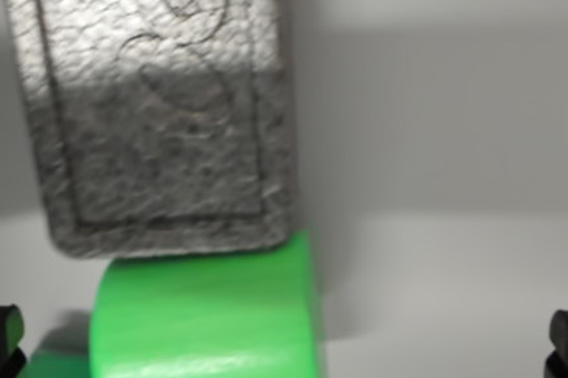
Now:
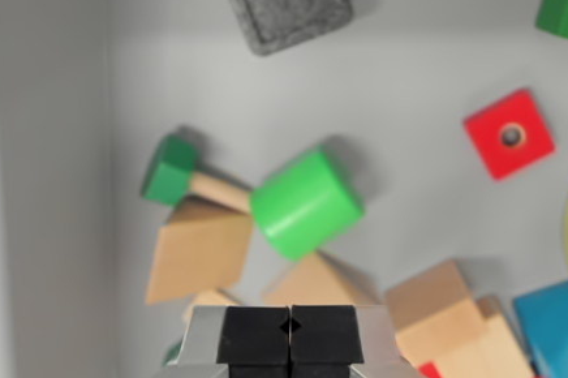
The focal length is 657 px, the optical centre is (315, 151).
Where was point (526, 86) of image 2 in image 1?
out of view
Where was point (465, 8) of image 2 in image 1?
out of view
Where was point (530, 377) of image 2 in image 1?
out of view
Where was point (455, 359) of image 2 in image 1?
out of view
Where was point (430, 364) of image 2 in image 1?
out of view
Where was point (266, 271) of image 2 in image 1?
out of view
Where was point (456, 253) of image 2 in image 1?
out of view
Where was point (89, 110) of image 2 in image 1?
out of view
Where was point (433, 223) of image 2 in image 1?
out of view
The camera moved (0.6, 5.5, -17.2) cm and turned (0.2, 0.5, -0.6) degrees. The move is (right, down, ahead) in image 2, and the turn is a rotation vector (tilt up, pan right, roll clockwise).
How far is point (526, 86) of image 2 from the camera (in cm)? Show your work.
Match in image 1: out of view, so can't triangulate
Depth by eye ≈ 34.4 cm
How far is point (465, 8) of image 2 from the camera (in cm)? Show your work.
Match in image 1: out of view, so can't triangulate
Depth by eye ≈ 33.1 cm
